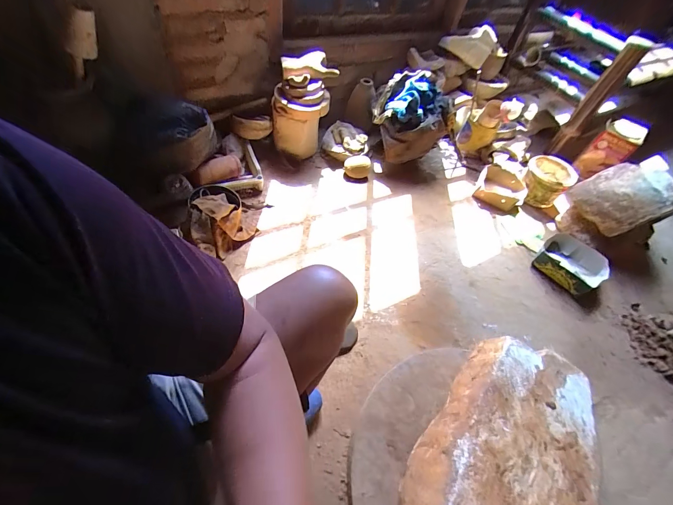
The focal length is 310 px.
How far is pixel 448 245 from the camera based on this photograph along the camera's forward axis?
1.10m

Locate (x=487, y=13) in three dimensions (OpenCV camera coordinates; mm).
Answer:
(636, -1004, 1310)

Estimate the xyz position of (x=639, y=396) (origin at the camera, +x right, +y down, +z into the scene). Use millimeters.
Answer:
(845, 401, 868)

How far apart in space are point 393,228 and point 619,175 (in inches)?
31.17

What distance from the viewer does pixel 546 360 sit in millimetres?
488

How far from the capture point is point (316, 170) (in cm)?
124.4

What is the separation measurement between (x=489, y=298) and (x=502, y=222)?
1.162ft

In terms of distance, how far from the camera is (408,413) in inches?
20.07

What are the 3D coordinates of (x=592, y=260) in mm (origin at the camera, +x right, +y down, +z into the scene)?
(877, 28, 1064)

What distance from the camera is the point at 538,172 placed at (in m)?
1.32

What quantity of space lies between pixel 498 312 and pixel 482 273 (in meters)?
0.14

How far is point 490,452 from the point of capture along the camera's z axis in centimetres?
38.9

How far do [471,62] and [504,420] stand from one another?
1506mm

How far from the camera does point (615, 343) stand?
0.95 meters

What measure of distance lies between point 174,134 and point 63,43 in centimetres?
31.8

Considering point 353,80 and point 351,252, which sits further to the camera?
point 353,80

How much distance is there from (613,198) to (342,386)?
3.560ft

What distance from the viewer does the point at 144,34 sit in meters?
0.97

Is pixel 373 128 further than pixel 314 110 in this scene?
Yes

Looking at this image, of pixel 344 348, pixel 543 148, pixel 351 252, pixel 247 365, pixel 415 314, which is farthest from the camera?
pixel 543 148

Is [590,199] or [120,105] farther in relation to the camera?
[590,199]

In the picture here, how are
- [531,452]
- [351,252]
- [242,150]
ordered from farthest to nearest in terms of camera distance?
[242,150] > [351,252] > [531,452]

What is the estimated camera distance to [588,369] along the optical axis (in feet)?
2.97
